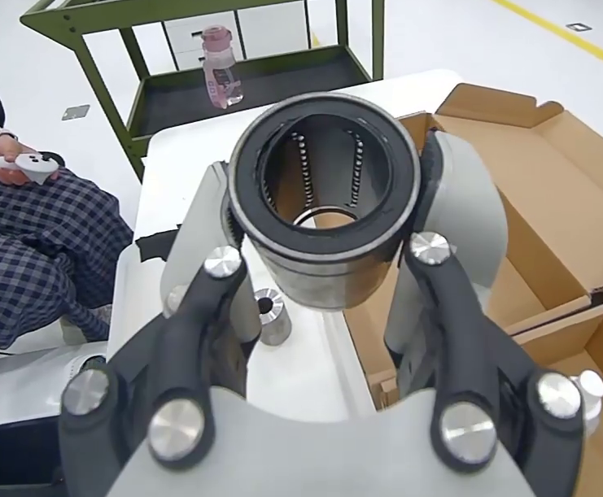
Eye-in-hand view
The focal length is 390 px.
- the spot at pixel x=589, y=206 camera range: 45 cm.
- the spot at pixel x=264, y=302 camera range: 41 cm.
- the spot at pixel x=589, y=206 ↔ the spot at pixel x=544, y=23 distance: 235 cm.
